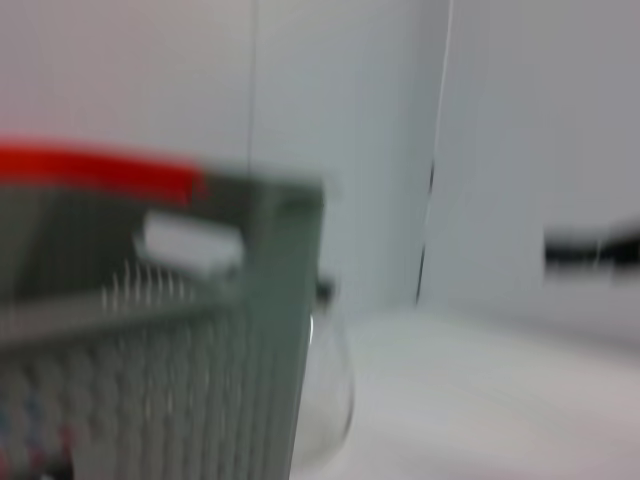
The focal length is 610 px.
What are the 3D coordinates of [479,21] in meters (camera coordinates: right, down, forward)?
(0.242, -0.326, 0.898)

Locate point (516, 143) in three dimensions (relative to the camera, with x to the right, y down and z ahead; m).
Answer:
(0.291, -0.144, 0.879)

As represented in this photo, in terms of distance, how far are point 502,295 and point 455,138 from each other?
0.805 ft

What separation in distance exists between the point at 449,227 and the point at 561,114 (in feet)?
0.726

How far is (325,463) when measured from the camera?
468 millimetres

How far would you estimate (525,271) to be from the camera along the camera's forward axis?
0.877 metres

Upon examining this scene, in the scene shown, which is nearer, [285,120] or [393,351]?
[285,120]

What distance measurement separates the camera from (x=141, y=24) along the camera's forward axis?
49.0 cm

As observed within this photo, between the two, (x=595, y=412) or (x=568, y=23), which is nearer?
(x=595, y=412)

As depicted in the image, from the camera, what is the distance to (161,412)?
0.223 m

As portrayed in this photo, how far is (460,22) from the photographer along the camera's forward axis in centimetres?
91.2

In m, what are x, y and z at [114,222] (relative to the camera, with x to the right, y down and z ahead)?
(-0.139, -0.015, 0.429)

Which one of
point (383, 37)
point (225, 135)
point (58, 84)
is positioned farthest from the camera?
point (383, 37)

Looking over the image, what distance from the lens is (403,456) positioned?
20.26 inches

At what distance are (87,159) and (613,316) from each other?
0.695 metres

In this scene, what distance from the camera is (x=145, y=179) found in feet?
1.358

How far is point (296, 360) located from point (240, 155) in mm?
348

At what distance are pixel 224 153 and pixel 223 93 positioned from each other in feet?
0.183

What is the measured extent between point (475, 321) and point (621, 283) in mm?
205

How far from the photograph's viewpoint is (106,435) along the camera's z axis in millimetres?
205

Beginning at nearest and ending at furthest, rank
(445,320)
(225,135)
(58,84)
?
(58,84), (225,135), (445,320)

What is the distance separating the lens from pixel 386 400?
637 mm

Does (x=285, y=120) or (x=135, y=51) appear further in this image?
(x=285, y=120)
